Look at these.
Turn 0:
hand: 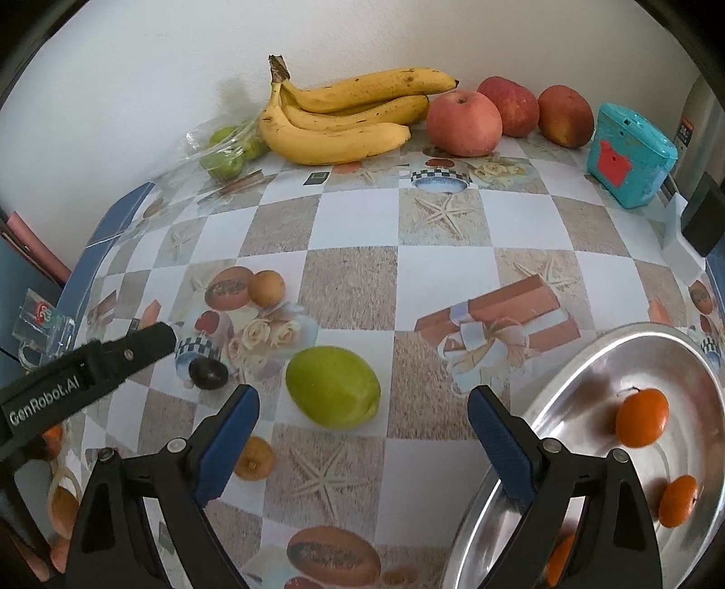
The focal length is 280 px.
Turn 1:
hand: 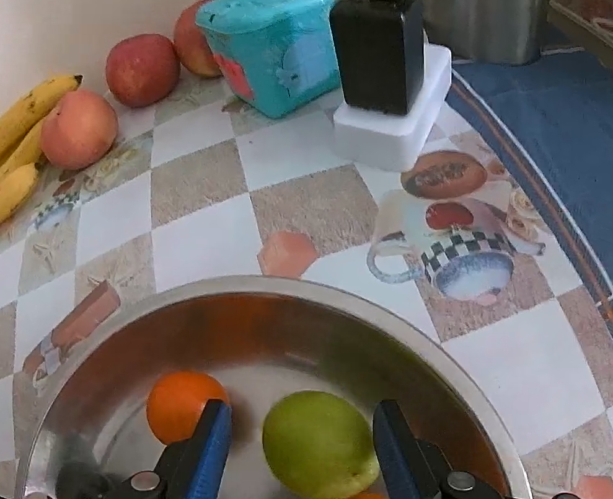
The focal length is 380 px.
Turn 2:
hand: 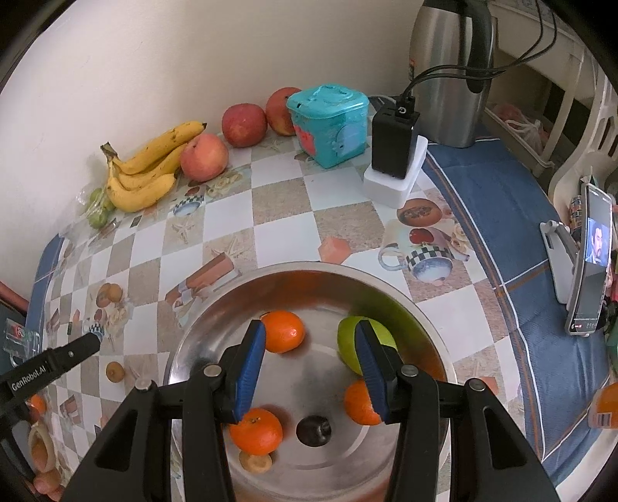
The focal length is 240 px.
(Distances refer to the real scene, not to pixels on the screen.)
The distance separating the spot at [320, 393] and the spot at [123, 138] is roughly 0.54 m.
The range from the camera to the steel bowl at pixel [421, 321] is 0.15 m.
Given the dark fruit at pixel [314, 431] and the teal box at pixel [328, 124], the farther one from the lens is the teal box.
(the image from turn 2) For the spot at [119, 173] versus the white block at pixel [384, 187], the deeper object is the spot at [119, 173].
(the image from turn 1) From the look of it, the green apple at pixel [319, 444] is 0.10 m from the camera.
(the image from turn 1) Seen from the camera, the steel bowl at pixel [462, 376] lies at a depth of 0.12 m.
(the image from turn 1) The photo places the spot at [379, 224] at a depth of 0.20 m.
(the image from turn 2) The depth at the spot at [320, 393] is 0.17 m.
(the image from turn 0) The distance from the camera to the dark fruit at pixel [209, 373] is 0.15 m.
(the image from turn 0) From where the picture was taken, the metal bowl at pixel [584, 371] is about 0.10 m away.
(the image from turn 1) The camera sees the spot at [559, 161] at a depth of 0.20 m.
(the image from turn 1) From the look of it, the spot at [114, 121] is 0.29 m from the camera.
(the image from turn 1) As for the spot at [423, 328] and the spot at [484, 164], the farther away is the spot at [484, 164].
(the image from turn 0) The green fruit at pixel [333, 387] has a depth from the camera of 0.12 m.
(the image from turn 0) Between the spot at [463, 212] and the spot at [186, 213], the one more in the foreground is the spot at [463, 212].
